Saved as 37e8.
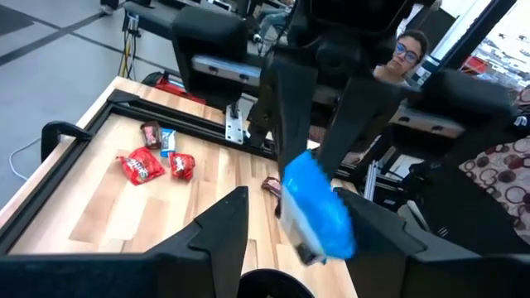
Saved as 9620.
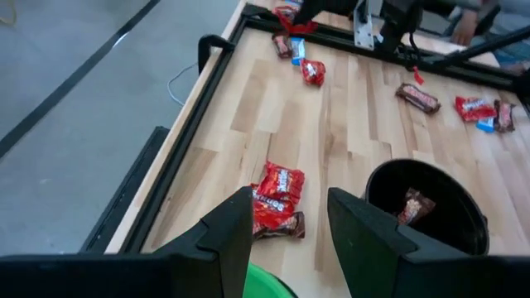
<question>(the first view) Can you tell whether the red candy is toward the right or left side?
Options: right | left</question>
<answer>left</answer>
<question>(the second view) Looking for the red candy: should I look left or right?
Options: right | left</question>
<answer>right</answer>
